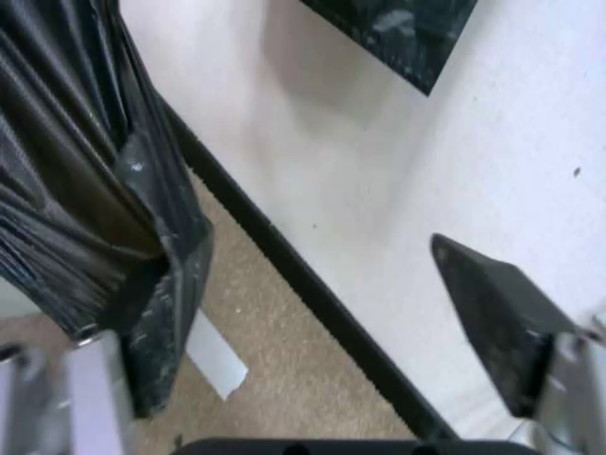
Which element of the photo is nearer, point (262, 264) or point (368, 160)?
point (368, 160)

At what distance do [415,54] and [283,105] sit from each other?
0.861 feet

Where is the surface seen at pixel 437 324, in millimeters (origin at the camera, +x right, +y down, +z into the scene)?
(203, 110, 461)

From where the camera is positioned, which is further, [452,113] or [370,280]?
[370,280]

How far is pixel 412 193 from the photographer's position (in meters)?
0.421

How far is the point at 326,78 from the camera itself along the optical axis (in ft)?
1.440

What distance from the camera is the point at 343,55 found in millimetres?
416

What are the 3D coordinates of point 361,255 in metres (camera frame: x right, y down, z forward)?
(0.093, 0.034, 0.494)

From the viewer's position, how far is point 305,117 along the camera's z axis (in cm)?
47.7

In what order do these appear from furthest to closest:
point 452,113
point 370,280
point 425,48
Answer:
point 370,280 > point 452,113 > point 425,48

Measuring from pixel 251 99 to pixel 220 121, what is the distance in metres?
0.086

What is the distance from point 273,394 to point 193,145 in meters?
0.396

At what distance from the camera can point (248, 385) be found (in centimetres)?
46.5

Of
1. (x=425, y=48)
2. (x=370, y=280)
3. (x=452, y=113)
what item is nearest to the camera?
(x=425, y=48)

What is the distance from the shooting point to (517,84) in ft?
1.071

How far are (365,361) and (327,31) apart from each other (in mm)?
413

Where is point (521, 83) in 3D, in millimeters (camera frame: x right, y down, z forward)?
(234, -115, 324)

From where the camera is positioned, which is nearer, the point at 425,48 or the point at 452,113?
the point at 425,48

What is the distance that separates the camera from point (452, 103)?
364mm

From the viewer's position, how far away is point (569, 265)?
1.151 ft

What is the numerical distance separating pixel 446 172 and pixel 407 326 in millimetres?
199

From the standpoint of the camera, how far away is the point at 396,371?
52.6 centimetres

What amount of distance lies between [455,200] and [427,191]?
0.036 m
